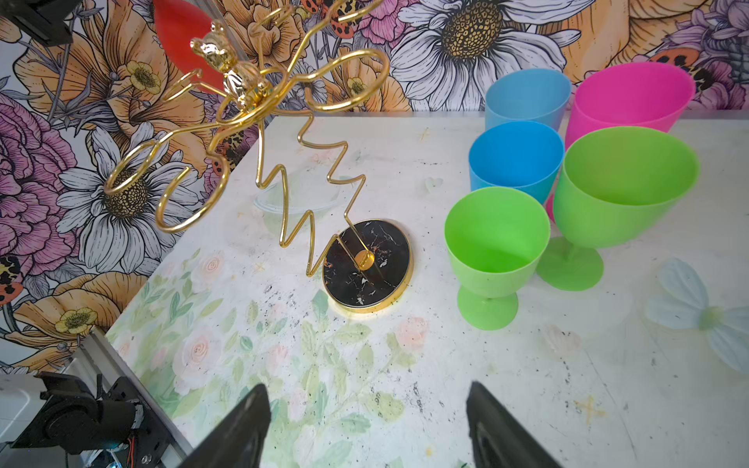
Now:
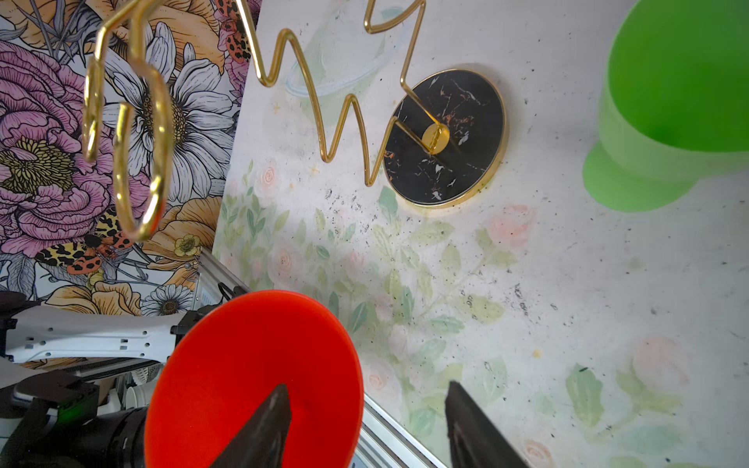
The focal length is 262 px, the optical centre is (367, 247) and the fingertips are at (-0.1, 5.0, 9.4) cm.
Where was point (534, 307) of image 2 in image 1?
[427, 404]
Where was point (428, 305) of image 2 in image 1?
[340, 403]
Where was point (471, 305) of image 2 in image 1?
[378, 402]
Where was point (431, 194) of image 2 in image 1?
[356, 299]
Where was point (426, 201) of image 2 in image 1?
[352, 304]
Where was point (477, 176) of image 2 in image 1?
[391, 291]
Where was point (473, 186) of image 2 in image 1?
[387, 297]
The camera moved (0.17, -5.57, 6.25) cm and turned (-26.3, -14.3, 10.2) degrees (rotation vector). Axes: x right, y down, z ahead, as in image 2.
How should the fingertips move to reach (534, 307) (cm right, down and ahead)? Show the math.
Match in image 1: (427, 404)
Lens distortion: small, but non-square pixels can throw off triangulation
Depth ≈ 27.4 cm
Right of the camera ≈ 17.5 cm
Down from the camera ≈ 5.9 cm
From the fingertips = (right, down, depth) - fingertips = (17.5, 5.9, 27.4) - (-0.1, 5.0, 9.4) = (17.6, 0.9, 18.0) cm
Between the fingers? no
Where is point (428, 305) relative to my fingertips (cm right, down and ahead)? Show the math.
Match in image 1: (340, 403)
Lens distortion: small, but non-square pixels can throw off triangulation
Depth ≈ 34.1 cm
Right of the camera ≈ 8.0 cm
Down from the camera ≈ 7.1 cm
From the fingertips = (right, down, depth) - fingertips = (8.0, 7.1, 34.1) - (-0.1, 5.0, 9.4) = (8.1, 2.1, 24.7) cm
Between the fingers? no
